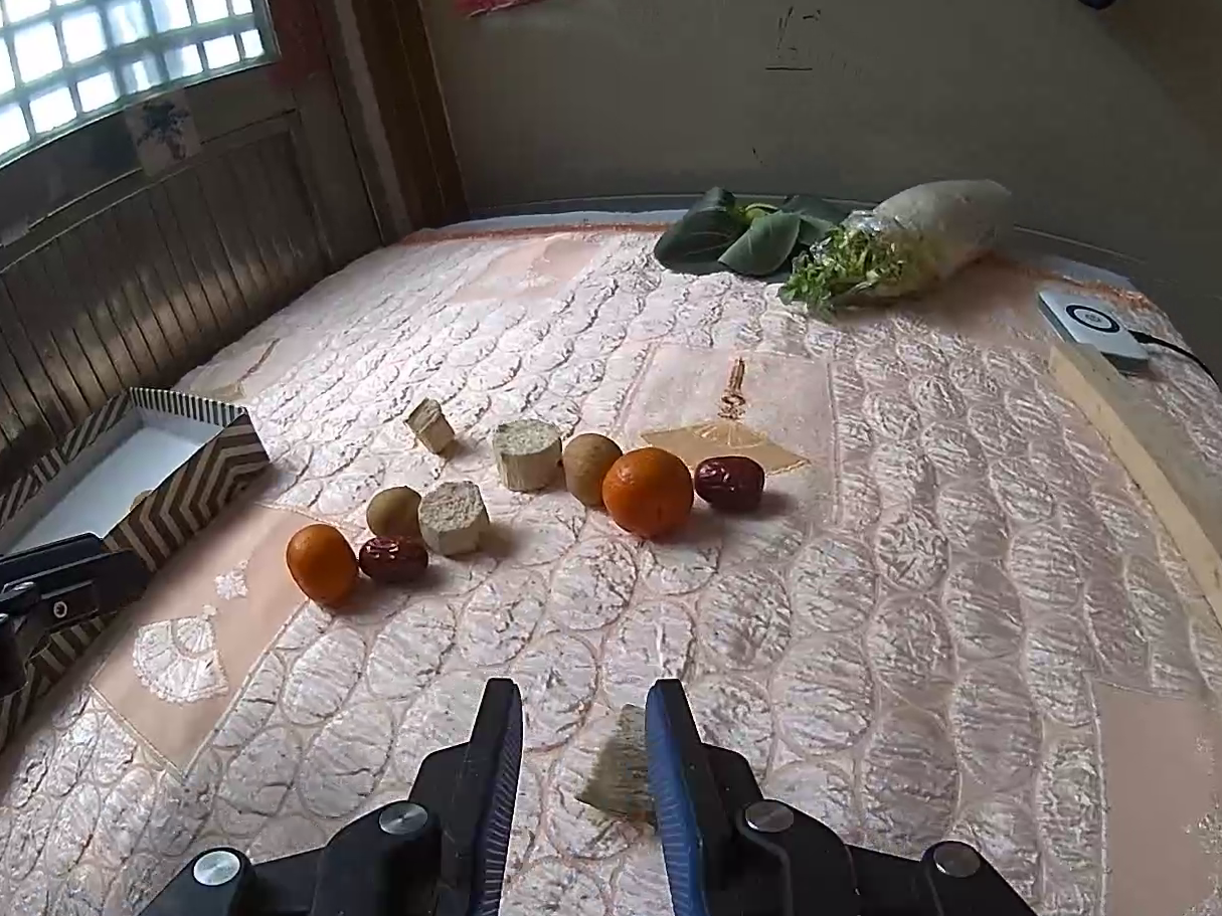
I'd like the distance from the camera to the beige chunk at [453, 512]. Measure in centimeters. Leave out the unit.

23.9

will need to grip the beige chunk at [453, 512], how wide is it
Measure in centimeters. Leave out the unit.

2.7

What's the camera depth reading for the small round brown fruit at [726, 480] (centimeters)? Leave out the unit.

23.0

